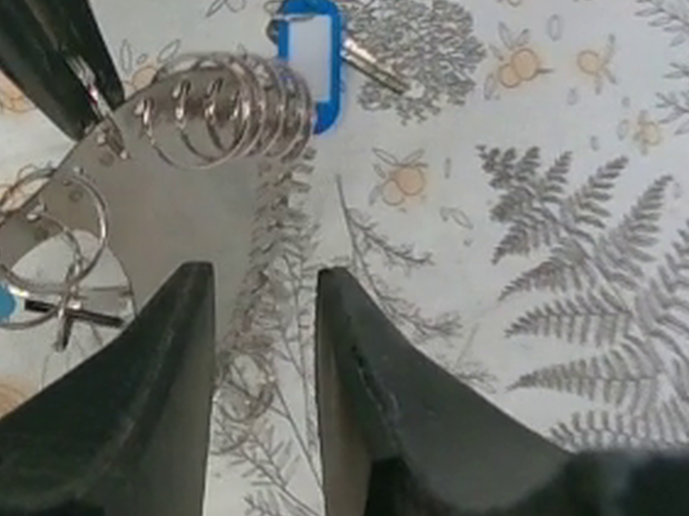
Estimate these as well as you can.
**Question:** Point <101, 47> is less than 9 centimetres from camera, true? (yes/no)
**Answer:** no

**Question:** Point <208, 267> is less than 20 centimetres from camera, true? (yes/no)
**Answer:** yes

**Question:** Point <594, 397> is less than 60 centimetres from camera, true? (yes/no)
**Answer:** yes

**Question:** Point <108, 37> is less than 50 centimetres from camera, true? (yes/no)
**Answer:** yes

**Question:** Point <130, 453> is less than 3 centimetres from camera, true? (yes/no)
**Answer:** no

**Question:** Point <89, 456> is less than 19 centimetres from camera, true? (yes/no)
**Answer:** yes

